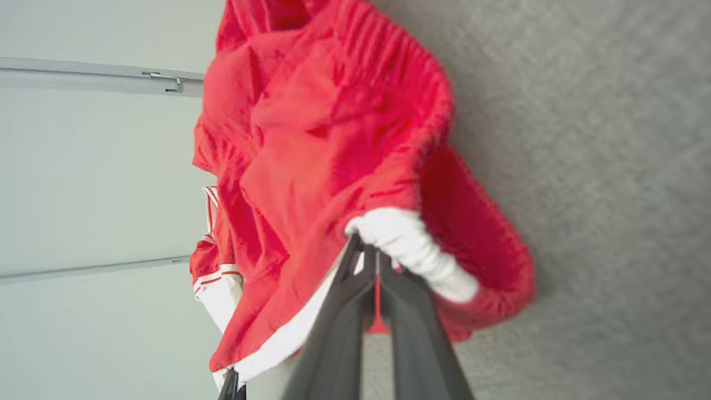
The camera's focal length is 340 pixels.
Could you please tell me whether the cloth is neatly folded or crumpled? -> The cloth is crumpled.
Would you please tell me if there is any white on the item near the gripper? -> Yes, there is.
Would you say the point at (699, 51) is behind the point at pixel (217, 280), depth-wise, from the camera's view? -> No
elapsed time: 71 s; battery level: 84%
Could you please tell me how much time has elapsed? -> 71 seconds
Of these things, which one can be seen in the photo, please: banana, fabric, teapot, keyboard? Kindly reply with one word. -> Fabric
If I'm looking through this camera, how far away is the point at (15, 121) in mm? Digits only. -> 689
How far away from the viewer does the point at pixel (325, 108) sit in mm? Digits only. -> 122
